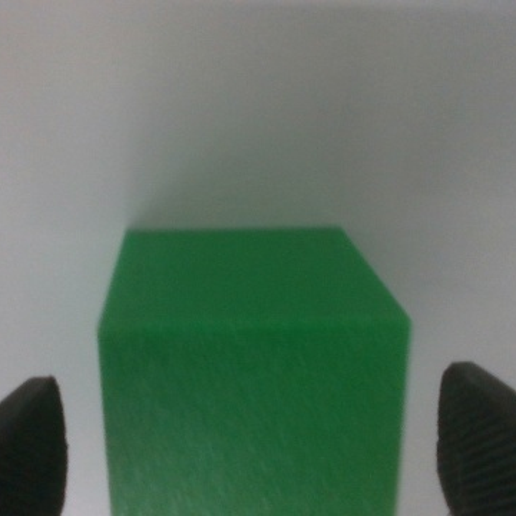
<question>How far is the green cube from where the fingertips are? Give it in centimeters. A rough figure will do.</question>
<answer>The distance from the fingertips to the green cube is 3 centimetres.</answer>
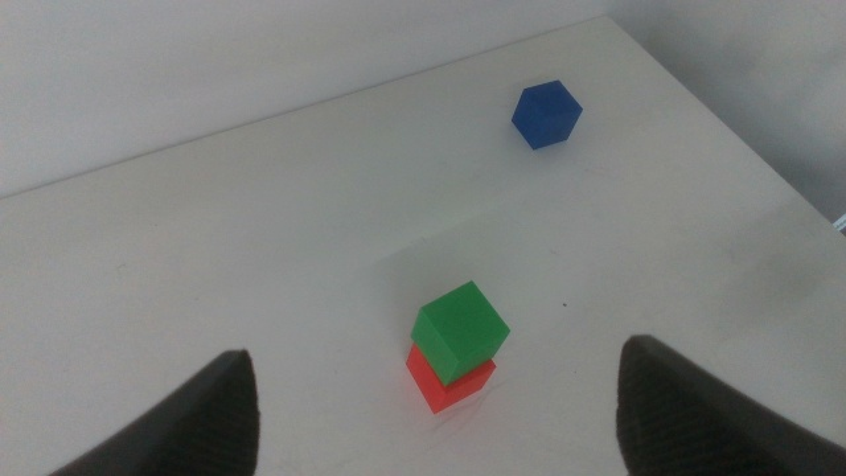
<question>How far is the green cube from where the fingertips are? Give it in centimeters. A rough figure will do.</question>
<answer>The distance from the fingertips to the green cube is 31 centimetres.</answer>
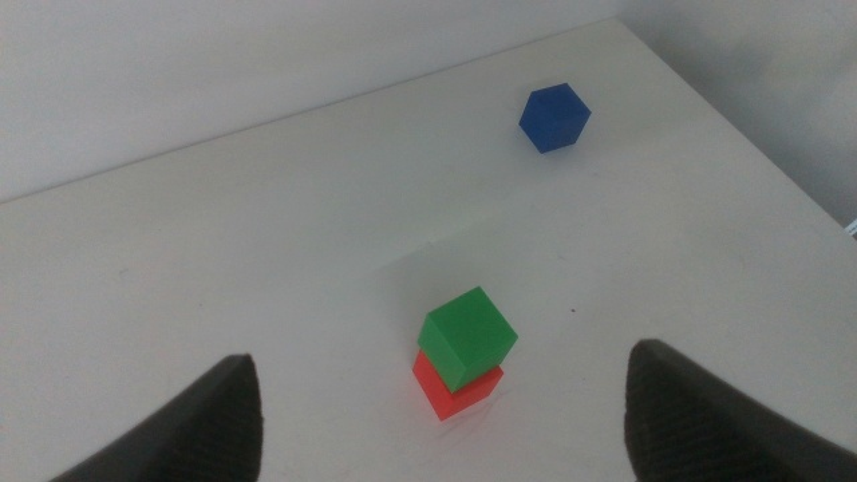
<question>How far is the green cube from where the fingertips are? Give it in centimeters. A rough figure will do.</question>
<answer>The distance from the fingertips to the green cube is 31 centimetres.</answer>
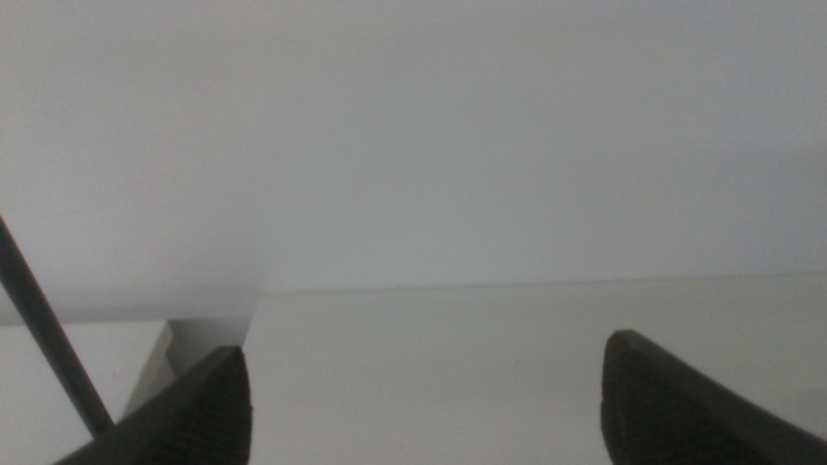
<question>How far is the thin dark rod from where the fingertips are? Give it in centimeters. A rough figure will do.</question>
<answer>The distance from the fingertips to the thin dark rod is 33 centimetres.</answer>
